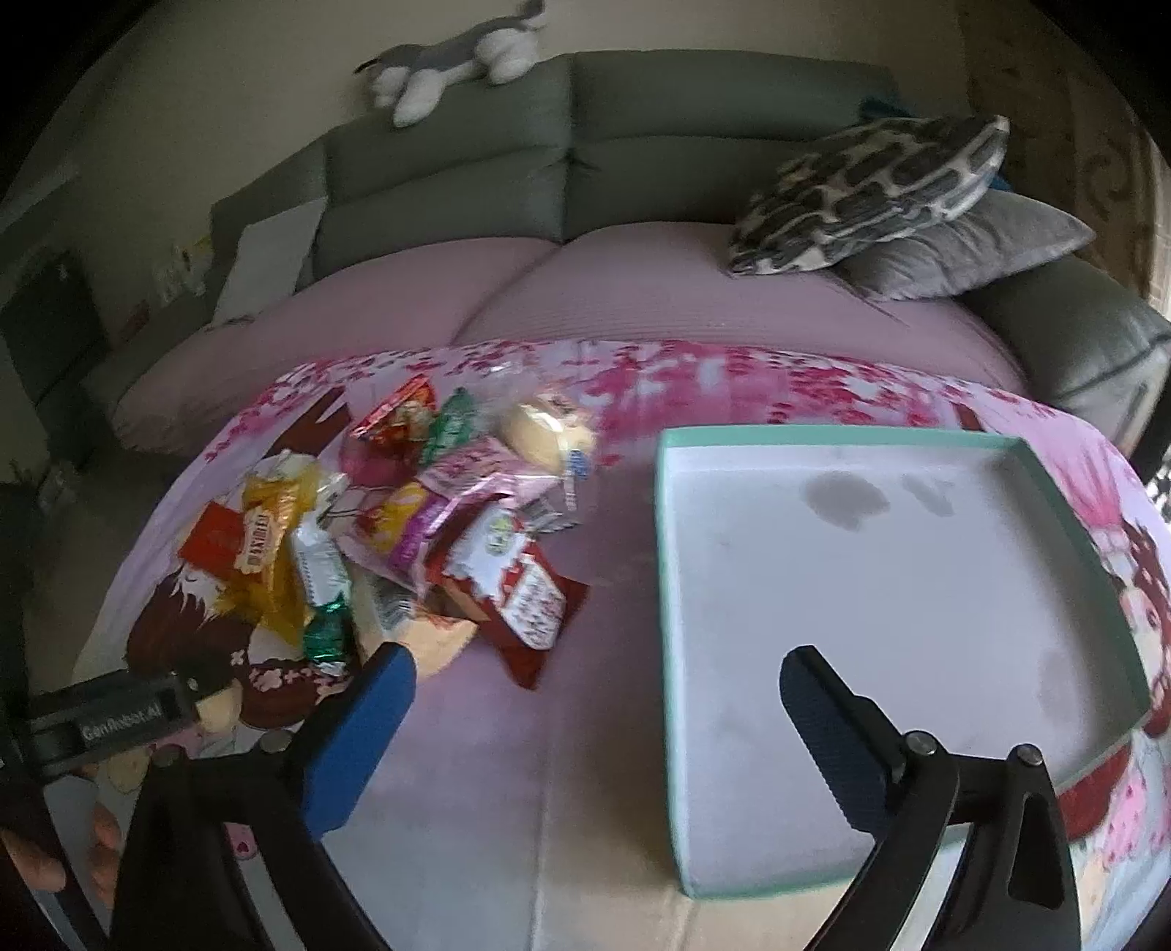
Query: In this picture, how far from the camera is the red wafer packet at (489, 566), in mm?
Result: It's roughly 181 mm from the lens.
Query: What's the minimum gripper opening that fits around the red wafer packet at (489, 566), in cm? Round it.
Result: Around 4 cm, I'd say.
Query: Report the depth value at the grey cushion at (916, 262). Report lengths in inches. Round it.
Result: That's 15 in.
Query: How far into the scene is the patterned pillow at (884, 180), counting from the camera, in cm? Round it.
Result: Around 31 cm.
